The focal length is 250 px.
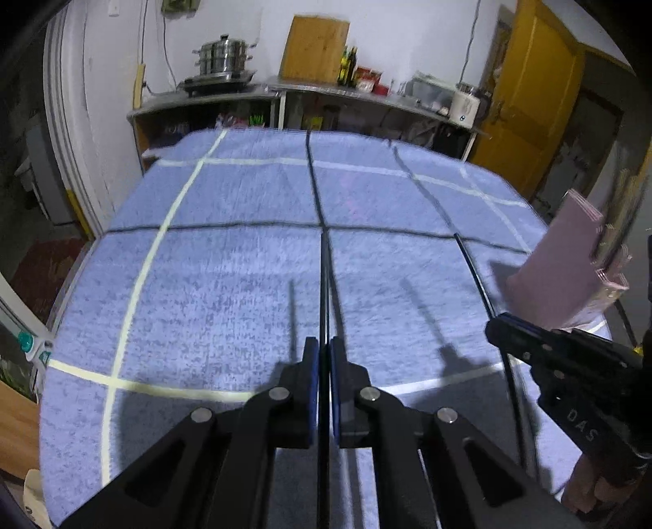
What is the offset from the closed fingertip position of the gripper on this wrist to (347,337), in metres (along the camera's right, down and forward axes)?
(0.018, 0.006, 0.043)

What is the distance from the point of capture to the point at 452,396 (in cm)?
15.1

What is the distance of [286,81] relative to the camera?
0.916 metres

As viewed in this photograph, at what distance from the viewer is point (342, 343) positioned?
109mm

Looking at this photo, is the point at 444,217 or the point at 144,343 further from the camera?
the point at 444,217

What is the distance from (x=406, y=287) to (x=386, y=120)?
1.462 metres

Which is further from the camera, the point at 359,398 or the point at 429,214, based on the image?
the point at 429,214

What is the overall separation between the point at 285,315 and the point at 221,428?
115 mm

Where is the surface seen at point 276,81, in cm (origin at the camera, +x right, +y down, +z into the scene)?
(-21.2, -92.2, 88.7)

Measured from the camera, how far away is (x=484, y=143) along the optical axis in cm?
109.6

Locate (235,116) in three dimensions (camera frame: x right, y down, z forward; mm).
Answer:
(-398, -750, 923)

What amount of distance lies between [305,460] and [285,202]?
9.42 inches

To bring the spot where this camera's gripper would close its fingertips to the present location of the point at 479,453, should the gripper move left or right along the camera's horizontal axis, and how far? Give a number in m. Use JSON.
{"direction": "right", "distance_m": 0.046}

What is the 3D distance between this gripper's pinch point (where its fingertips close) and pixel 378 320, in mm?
69

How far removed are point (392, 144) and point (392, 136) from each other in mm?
1110

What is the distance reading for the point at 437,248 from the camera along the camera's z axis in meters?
0.249

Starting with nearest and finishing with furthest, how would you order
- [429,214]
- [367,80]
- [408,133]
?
[429,214], [367,80], [408,133]

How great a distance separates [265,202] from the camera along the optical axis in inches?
10.09

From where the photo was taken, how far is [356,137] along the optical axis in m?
0.425

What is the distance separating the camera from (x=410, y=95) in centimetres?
114.9

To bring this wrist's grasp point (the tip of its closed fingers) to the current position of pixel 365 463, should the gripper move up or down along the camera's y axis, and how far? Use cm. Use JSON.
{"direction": "down", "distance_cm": 7.5}

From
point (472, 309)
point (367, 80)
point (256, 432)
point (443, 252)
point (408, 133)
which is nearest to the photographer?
point (256, 432)

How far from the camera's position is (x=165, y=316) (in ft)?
0.515

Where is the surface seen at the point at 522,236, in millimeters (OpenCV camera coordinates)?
(340, -73, 322)

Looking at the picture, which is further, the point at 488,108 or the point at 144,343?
the point at 488,108

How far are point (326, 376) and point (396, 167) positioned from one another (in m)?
0.370

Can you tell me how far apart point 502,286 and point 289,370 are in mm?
259
